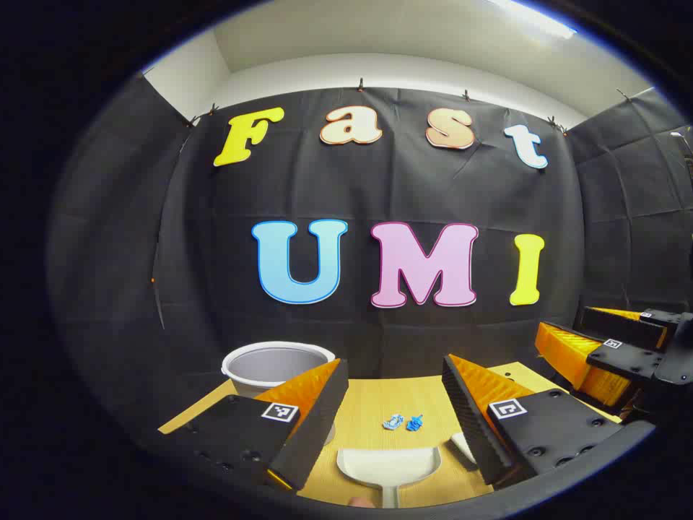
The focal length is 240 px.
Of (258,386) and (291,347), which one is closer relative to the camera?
(258,386)

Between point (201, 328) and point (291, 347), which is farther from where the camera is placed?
point (201, 328)

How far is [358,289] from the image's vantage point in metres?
0.770

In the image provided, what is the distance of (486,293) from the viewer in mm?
706

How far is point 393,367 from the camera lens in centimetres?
73.8

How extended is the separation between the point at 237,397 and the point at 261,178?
0.905 metres

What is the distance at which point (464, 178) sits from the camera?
74.6 cm

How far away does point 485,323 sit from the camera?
0.698 meters

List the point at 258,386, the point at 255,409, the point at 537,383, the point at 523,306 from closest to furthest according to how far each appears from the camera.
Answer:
the point at 255,409 < the point at 258,386 < the point at 537,383 < the point at 523,306

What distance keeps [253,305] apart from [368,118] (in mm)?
963

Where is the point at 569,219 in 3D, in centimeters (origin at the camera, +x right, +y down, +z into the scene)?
(96.7, -21.7, 64.5)

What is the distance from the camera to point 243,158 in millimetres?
819

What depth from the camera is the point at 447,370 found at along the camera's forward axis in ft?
0.381

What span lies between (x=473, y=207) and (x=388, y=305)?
1.668 ft

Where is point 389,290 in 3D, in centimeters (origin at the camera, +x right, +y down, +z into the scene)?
(14.2, 11.7, 75.6)

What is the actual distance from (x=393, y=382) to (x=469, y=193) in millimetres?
838

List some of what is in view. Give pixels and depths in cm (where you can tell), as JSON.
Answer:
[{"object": "white garbage bin", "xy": [278, 365], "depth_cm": 48.1}, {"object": "small broom", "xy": [462, 446]}, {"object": "wooden table", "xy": [375, 404], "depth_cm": 56.4}, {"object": "white dustpan", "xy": [390, 466]}]

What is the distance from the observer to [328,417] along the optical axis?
93 mm
